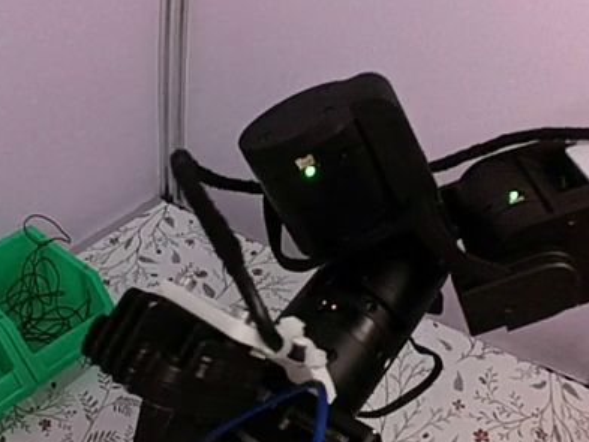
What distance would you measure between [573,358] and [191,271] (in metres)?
0.539

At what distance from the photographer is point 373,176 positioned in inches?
8.02

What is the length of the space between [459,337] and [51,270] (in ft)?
1.668

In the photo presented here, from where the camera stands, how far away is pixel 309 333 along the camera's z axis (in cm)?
21.1

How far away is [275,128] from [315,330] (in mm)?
87

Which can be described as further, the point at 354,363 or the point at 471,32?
the point at 471,32

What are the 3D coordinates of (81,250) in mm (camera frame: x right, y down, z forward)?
(-300, 39, 678)

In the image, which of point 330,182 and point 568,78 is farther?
point 568,78

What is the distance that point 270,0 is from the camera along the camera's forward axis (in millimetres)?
627

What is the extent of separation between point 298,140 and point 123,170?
617mm

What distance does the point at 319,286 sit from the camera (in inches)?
9.19

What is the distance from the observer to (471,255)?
208mm

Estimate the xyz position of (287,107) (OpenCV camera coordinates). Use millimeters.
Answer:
(-3, -52, 228)

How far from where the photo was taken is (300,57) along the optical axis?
64.3cm

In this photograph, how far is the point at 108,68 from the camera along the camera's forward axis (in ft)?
2.118

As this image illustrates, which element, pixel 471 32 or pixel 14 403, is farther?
pixel 471 32

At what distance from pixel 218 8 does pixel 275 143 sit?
1.812ft

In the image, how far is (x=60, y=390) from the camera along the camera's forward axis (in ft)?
1.548

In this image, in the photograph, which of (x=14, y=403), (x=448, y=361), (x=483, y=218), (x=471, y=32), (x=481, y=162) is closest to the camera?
(x=483, y=218)

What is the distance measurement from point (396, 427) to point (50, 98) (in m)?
0.555

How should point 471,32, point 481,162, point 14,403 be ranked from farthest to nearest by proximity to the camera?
point 471,32 → point 14,403 → point 481,162

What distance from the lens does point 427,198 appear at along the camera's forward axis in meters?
0.208

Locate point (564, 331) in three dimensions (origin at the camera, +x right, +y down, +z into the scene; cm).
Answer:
(36.5, 14.5, 61.3)
